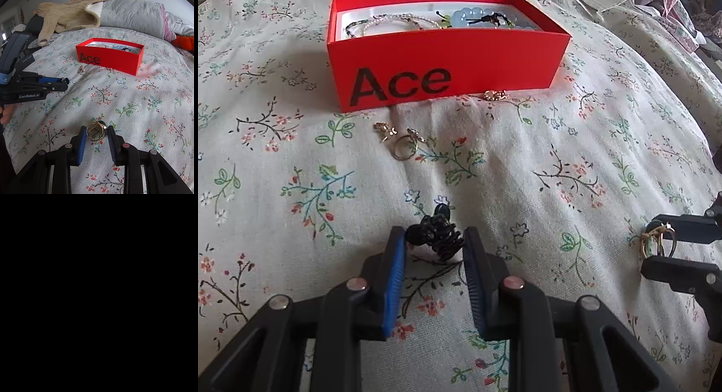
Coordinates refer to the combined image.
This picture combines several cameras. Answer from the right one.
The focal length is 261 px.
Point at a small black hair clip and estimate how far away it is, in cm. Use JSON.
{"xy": [437, 236], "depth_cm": 11.5}
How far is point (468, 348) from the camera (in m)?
0.09
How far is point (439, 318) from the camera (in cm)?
10.3
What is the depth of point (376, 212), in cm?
13.5
